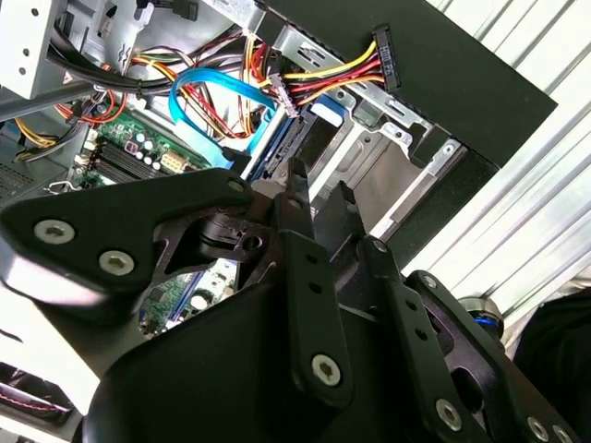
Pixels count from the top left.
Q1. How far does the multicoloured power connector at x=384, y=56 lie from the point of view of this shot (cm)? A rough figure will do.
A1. ~14 cm.

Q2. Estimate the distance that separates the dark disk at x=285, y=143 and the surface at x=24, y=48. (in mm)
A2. ~137 mm.

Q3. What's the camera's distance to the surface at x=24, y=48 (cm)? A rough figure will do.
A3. ~18 cm.

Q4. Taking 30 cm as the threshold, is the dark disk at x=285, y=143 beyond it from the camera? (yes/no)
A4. No.

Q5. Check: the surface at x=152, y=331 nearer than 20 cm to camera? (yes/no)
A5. No.

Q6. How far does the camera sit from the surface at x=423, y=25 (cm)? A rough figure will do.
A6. ~15 cm.

